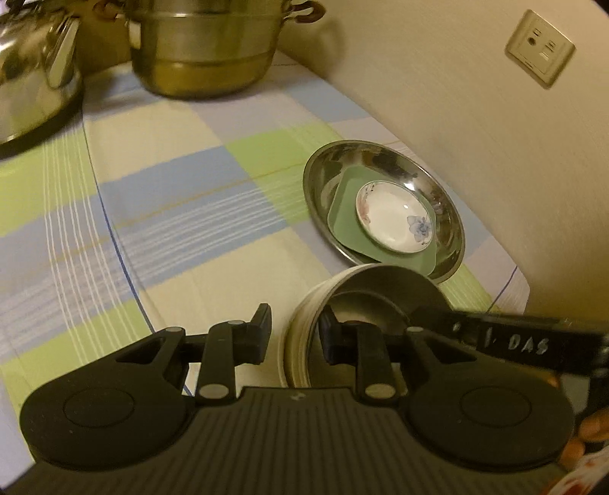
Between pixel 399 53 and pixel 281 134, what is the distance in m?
0.264

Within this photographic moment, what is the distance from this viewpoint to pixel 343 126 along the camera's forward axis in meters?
0.440

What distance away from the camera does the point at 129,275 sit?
0.228 m

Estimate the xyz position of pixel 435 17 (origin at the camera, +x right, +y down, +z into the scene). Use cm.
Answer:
(22.0, -35.5, 30.5)

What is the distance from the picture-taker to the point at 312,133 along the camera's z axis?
40.7 cm

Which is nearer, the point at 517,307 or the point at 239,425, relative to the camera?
the point at 239,425

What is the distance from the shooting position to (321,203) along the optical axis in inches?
11.81

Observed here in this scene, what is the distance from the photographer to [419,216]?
1.104ft

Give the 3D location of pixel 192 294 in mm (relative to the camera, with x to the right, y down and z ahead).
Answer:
(-92, 47, 236)

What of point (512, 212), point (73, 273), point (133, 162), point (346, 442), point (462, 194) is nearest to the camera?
point (346, 442)

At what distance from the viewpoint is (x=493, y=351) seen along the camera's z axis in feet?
0.385

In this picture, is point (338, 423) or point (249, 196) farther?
point (249, 196)

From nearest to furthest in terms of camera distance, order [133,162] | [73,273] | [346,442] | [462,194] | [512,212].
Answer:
[346,442] → [73,273] → [133,162] → [512,212] → [462,194]

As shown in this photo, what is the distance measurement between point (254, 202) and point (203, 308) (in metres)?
0.130

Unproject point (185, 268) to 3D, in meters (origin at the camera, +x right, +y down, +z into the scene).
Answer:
(-0.103, 0.025, 0.247)

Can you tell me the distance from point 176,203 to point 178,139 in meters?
0.112

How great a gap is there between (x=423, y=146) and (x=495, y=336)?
410 millimetres

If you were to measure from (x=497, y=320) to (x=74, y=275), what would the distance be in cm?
33.2

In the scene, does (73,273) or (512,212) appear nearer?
(73,273)

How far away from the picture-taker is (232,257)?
0.266m

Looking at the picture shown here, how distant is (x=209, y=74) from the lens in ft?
1.138

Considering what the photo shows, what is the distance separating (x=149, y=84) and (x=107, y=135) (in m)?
0.115

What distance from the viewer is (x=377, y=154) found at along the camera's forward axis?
1.206 feet
